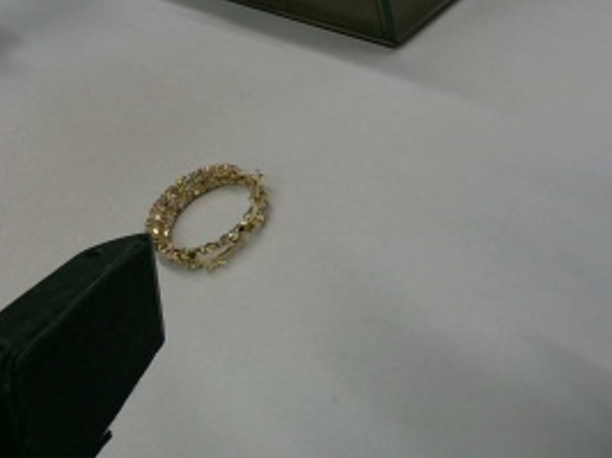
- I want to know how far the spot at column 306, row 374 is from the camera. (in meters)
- 0.138 metres
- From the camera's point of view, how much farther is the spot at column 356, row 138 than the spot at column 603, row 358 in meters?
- 0.080 metres
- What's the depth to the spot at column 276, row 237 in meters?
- 0.175 metres
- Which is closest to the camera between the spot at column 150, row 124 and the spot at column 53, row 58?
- the spot at column 150, row 124
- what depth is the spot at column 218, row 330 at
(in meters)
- 0.157 metres
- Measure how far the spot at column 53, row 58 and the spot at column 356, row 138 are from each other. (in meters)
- 0.250 metres
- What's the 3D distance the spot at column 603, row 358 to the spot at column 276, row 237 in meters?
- 0.106 metres
